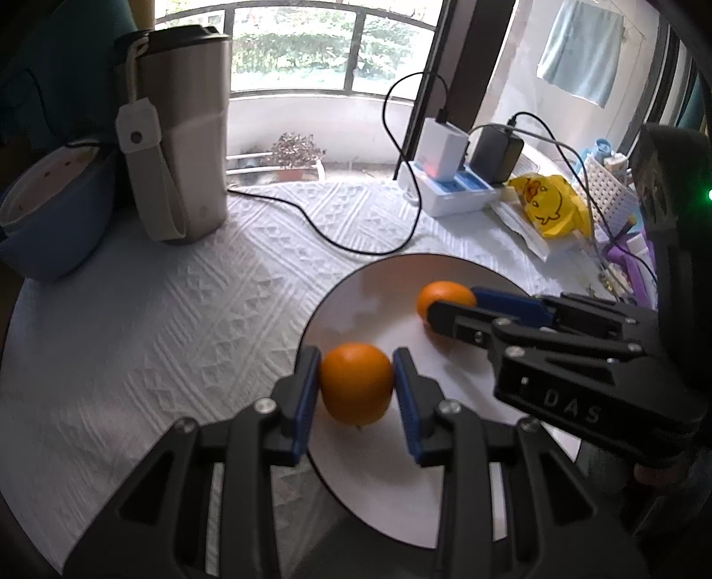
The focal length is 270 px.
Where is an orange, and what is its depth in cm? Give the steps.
Location: (355, 383)
Edges: (320, 384), (393, 384)
Span in the image = 393 − 320 = 73 px
Physical span ≈ 2.8 cm
Distance = focal length × physical span ÷ span in the image = 270 × 2.8 ÷ 73 = 10.4 cm
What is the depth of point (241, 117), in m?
1.260
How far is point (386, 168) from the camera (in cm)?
175.8
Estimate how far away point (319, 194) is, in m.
0.252
